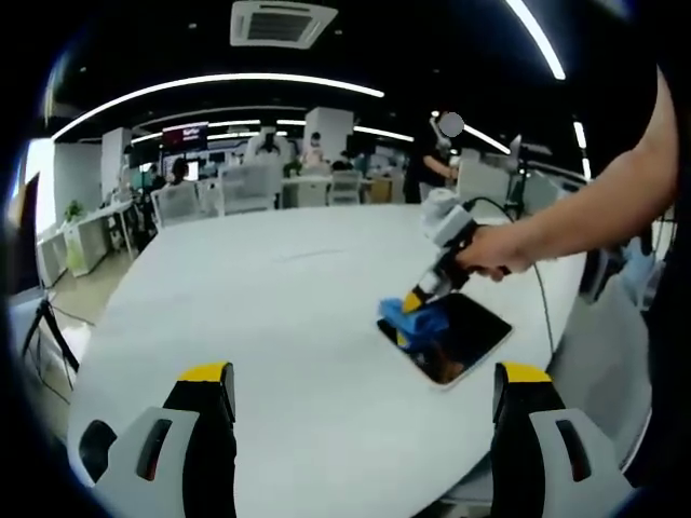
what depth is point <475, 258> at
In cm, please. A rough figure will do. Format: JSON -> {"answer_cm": 28}
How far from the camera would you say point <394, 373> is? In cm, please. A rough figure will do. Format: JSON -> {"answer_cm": 28}
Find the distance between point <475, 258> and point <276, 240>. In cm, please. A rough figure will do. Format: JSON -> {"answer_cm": 62}
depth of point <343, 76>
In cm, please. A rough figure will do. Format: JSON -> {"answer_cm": 298}
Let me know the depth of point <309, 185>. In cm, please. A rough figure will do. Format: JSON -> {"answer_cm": 307}
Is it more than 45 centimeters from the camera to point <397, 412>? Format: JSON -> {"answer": false}
